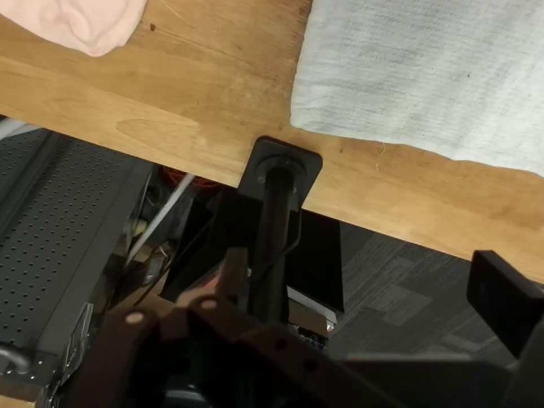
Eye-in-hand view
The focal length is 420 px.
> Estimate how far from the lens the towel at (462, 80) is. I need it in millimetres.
369
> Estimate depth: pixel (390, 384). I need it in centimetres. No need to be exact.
9
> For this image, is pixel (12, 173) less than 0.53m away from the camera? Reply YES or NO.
NO.
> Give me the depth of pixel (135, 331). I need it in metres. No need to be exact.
0.10
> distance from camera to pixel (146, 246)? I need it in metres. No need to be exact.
2.00
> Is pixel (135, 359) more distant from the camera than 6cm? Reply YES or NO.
YES.
